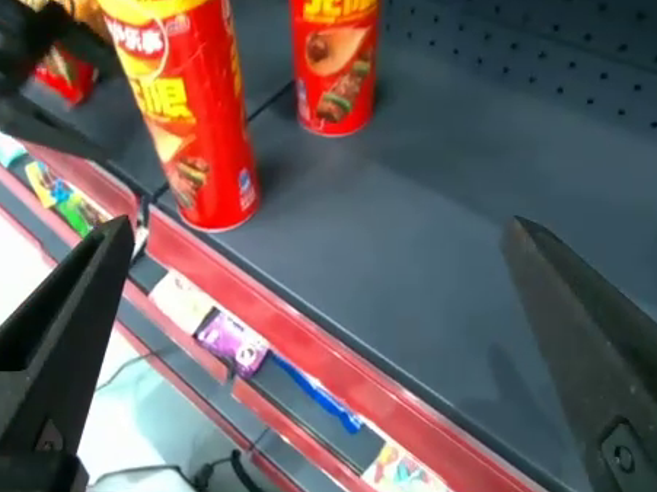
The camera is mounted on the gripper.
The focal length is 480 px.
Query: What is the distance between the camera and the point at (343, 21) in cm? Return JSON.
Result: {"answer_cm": 32.5}
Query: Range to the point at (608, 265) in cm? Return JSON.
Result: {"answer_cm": 34.1}
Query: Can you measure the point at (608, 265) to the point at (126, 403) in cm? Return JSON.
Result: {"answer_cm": 117.3}
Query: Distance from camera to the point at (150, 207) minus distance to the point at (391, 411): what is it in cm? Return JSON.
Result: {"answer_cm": 7.6}
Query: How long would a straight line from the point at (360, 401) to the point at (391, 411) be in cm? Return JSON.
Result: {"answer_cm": 2.1}
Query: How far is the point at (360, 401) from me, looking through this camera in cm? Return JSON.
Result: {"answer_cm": 30.5}
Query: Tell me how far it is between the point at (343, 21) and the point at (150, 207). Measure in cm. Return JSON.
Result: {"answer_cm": 19.9}
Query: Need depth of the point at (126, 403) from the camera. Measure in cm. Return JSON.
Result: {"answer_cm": 118.4}
